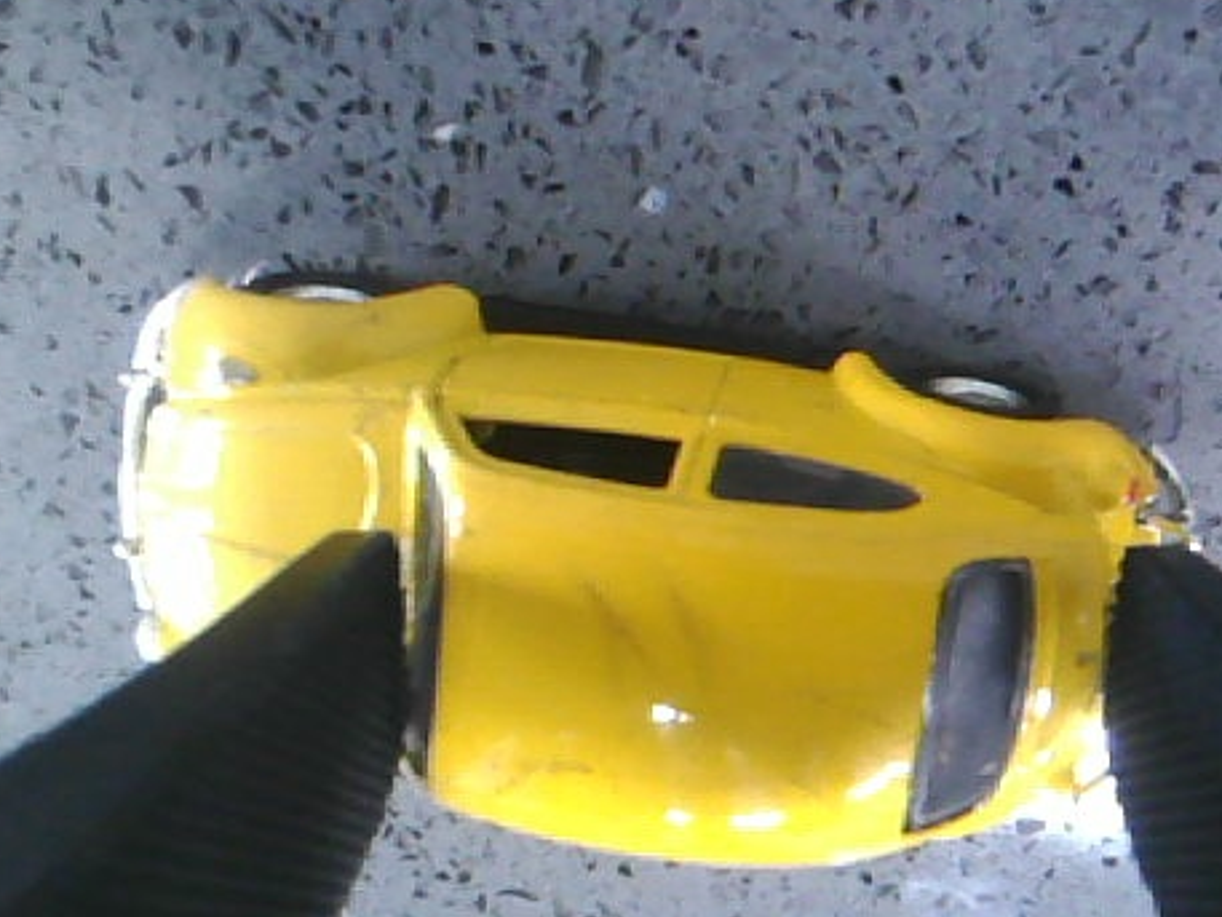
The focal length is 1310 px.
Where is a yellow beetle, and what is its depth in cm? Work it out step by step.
Location: (750, 610)
Opposite edges: (593, 846), (676, 347)
Size in the image = sqrt((676 - 593)^2 + (846 - 347)^2) = 506 px
True size: about 4.7 cm
Distance = focal length * true size / size in the image = 1310 * 4.7 / 506 = 12.2 cm
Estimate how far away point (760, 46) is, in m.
0.14
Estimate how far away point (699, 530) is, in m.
0.11
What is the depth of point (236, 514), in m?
0.12
